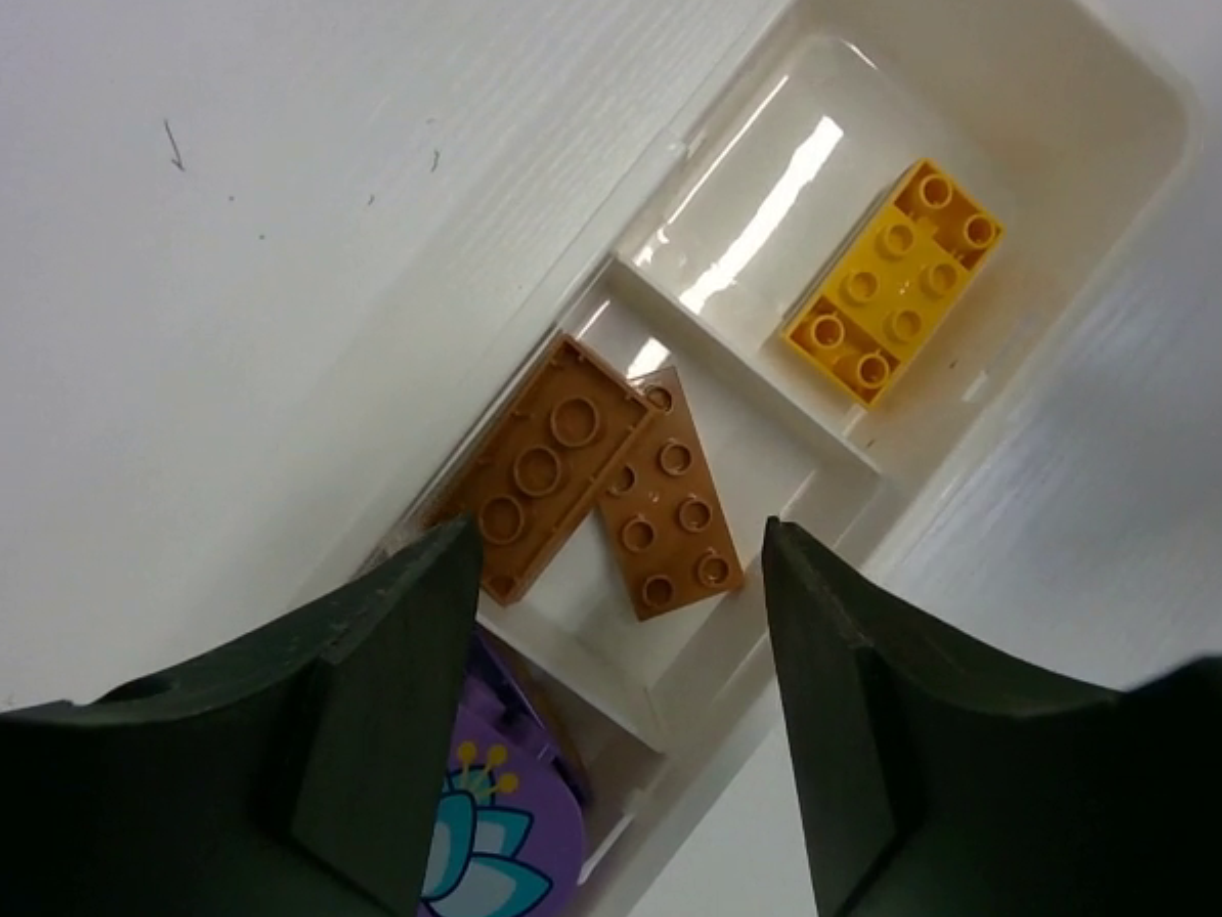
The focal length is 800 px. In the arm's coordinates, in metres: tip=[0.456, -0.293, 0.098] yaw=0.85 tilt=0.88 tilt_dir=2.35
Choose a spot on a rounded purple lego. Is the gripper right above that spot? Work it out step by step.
Rounded purple lego: pixel (494, 846)
Where the gripper would land: (606, 508)
Error right in the image ≈ -0.026 m
Error up in the image ≈ -0.068 m
Image right, in the arm's axes = (cos(yaw), sin(yaw)) = (cos(0.85), sin(0.85)) = (0.660, 0.751)
Image up, in the arm's axes = (-sin(yaw), cos(yaw)) = (-0.751, 0.660)
Move = error right × image right + error up × image up = -0.026 × (0.660, 0.751) + (-0.068) × (-0.751, 0.660) = (0.034, -0.064) m
Goal = tip + move = (0.456, -0.293) + (0.034, -0.064) = (0.490, -0.357) m
Length of the move = √(0.034² + (-0.064)²) = 0.072 m
Lined up (within 0.02 m)? 0.072 ≥ 0.02, so no
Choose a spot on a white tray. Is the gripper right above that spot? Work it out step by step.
White tray: pixel (1132, 72)
Where the gripper would land: (606, 508)
Error right in the image ≈ 0.119 m
Error up in the image ≈ 0.101 m
Image right, in the arm's axes = (cos(yaw), sin(yaw)) = (cos(0.85), sin(0.85)) = (0.660, 0.751)
Image up, in the arm's axes = (-sin(yaw), cos(yaw)) = (-0.751, 0.660)
Move = error right × image right + error up × image up = 0.119 × (0.660, 0.751) + 0.101 × (-0.751, 0.660) = (0.003, 0.156) m
Goal = tip + move = (0.456, -0.293) + (0.003, 0.156) = (0.459, -0.137) m
Length of the move = √(0.003² + 0.156²) = 0.156 m
Lined up (within 0.02 m)? 0.156 ≥ 0.02, so no
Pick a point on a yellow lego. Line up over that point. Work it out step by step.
Yellow lego: pixel (893, 283)
Where the gripper would land: (606, 508)
Error right in the image ≈ 0.076 m
Error up in the image ≈ 0.059 m
Image right, in the arm's axes = (cos(yaw), sin(yaw)) = (cos(0.85), sin(0.85)) = (0.660, 0.751)
Image up, in the arm's axes = (-sin(yaw), cos(yaw)) = (-0.751, 0.660)
Move = error right × image right + error up × image up = 0.076 × (0.660, 0.751) + 0.059 × (-0.751, 0.660) = (0.006, 0.096) m
Goal = tip + move = (0.456, -0.293) + (0.006, 0.096) = (0.462, -0.197) m
Length of the move = √(0.006² + 0.096²) = 0.096 m
Lined up before moving (within 0.02 m)? 0.096 ≥ 0.02, so no
